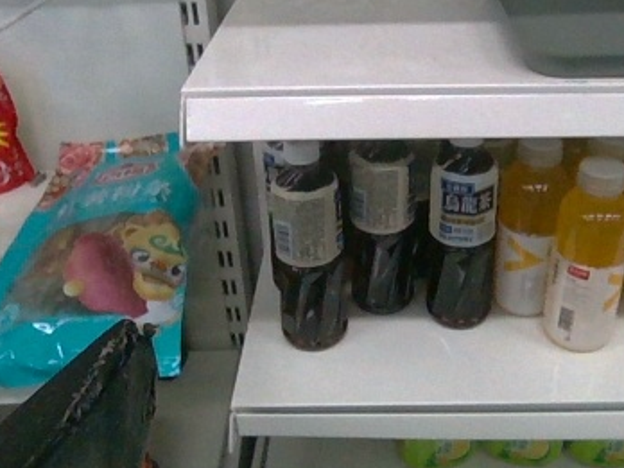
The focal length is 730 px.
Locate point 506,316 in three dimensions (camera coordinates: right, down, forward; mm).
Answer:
(194, 82, 721)

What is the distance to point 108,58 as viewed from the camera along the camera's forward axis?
844mm

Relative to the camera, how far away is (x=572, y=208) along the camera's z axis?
0.608 m

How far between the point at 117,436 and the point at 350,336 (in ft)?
2.077

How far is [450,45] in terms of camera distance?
53.2cm

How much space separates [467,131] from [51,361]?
37.7 cm

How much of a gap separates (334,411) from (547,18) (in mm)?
382

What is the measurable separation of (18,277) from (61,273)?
0.164 ft

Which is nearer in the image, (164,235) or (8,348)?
(8,348)

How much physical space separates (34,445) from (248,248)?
36.60 inches

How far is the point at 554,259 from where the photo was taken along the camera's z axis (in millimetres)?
645

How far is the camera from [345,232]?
0.709 metres

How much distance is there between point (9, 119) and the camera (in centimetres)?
85.0

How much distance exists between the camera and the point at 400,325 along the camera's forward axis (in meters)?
0.724

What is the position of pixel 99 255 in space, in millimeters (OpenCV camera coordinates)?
(-192, 17, 674)

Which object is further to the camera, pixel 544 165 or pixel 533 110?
pixel 544 165

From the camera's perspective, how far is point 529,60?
1.567 ft

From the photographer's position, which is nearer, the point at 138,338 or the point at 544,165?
the point at 138,338

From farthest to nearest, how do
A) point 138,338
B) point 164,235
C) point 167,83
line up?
point 167,83, point 164,235, point 138,338

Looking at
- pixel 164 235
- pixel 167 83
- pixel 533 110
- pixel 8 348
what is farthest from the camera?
pixel 167 83

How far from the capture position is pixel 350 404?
2.132 feet

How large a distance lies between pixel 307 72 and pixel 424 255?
0.273m

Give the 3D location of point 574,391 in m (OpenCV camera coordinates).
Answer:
(0.233, 0.140, 0.637)
